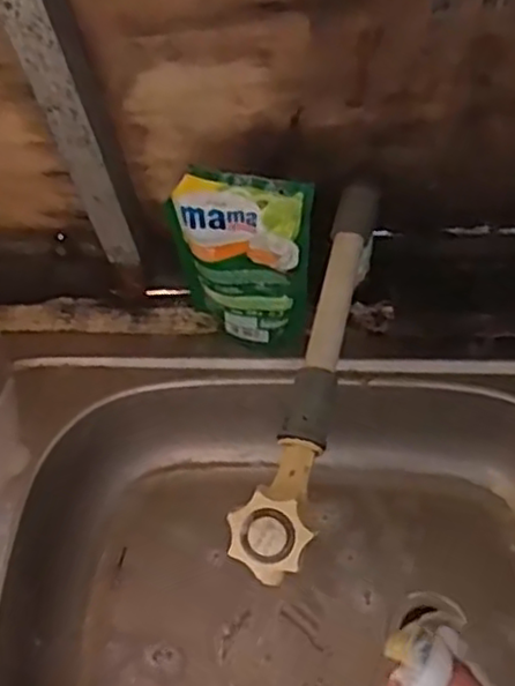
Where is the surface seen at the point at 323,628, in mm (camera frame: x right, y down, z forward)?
(57, 247, 648)

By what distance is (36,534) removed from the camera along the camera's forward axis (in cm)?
61.6

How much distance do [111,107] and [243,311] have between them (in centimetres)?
19.1

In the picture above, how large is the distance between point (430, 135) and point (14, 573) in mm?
464

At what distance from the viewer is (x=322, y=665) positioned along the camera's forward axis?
2.068 feet

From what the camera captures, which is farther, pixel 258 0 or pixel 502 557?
pixel 502 557

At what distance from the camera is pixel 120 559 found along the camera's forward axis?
2.235ft

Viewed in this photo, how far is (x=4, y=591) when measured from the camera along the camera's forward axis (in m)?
0.576

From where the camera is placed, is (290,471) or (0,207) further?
(0,207)

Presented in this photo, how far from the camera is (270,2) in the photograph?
0.484 meters

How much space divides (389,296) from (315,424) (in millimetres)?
222

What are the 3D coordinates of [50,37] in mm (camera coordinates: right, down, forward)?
(-125, -183, 472)

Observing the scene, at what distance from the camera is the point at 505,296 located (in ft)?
2.208

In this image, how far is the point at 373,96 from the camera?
0.552 metres

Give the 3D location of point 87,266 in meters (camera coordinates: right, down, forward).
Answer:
(-0.164, -0.073, 0.740)

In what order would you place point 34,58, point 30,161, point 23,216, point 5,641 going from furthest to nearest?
point 23,216 → point 30,161 → point 5,641 → point 34,58

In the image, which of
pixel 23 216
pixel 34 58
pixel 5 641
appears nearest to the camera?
pixel 34 58

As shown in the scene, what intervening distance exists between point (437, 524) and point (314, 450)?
0.818 feet

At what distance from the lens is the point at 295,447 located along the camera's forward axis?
494 millimetres

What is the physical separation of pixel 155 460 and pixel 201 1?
0.395 m

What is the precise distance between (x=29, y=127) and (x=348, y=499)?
414mm

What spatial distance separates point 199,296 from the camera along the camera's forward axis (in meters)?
0.684

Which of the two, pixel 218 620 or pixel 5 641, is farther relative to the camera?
pixel 218 620
